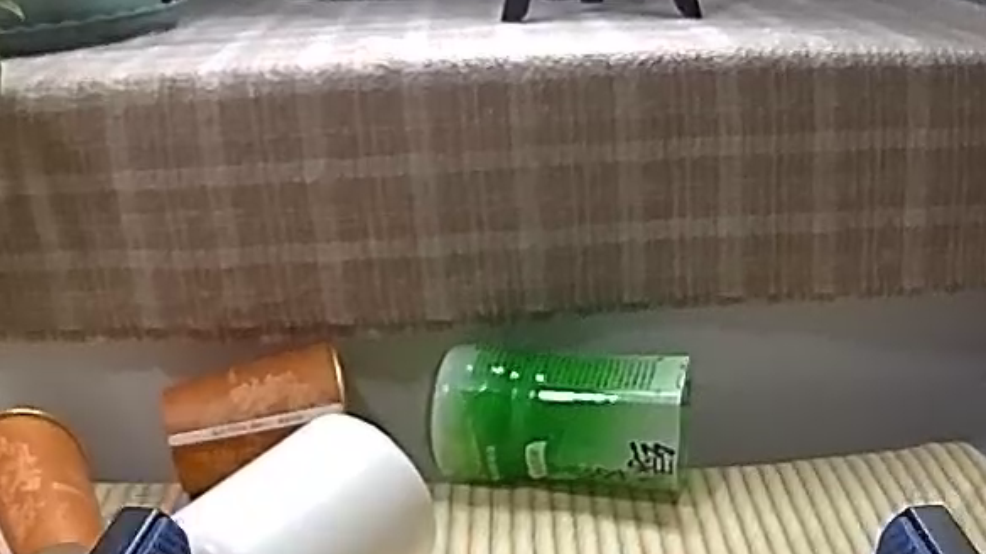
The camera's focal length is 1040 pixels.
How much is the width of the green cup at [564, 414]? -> 6.1 cm
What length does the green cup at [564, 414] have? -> 11.1 cm
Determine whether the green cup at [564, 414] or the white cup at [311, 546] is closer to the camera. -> The white cup
